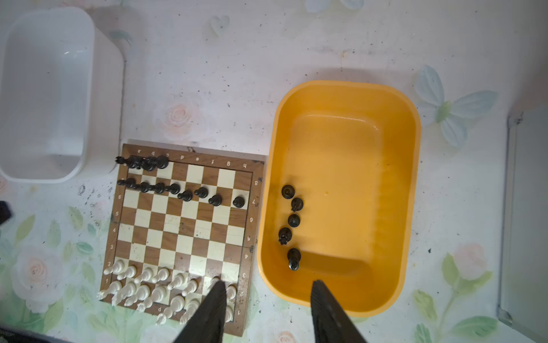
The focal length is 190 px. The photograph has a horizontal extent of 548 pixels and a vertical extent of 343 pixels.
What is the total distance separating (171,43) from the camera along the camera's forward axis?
331 mm

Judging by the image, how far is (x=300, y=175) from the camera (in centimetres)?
28.5

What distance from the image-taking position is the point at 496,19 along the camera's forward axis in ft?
0.872

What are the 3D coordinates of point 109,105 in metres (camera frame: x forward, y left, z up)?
(0.305, 0.254, 0.113)

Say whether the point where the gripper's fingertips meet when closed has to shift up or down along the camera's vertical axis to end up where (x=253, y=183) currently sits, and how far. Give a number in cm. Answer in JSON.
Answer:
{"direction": "up", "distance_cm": 4.7}

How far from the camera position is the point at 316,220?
0.279 metres

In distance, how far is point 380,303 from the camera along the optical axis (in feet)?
0.688

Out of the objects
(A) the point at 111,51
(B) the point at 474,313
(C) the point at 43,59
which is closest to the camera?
(B) the point at 474,313

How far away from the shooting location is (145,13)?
1.118 feet

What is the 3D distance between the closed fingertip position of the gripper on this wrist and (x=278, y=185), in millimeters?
189

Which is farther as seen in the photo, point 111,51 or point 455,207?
point 111,51

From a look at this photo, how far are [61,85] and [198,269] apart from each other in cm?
40.2

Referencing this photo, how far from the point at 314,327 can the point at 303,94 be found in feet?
0.742

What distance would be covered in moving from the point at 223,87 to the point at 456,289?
43.3 cm

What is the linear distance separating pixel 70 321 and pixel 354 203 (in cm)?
51.1

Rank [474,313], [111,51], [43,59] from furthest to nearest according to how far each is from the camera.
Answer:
[43,59] → [111,51] → [474,313]

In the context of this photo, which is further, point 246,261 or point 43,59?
point 43,59

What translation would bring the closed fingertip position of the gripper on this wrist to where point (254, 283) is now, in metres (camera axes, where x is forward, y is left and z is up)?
(0.197, 0.021, -0.096)

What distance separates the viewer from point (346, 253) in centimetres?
27.3

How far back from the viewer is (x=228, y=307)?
0.915 feet

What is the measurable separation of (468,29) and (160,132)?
1.586ft

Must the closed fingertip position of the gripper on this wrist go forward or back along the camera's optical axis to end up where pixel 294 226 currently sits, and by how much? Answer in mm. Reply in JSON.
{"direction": "forward", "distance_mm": 184}

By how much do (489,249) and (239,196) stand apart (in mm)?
342

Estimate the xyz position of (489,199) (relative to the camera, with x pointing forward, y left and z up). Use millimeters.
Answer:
(256, -294, -23)

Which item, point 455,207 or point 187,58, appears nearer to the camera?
point 455,207

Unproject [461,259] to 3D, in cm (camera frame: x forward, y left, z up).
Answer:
(25.7, -25.9, -9.8)

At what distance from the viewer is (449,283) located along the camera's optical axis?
0.257m
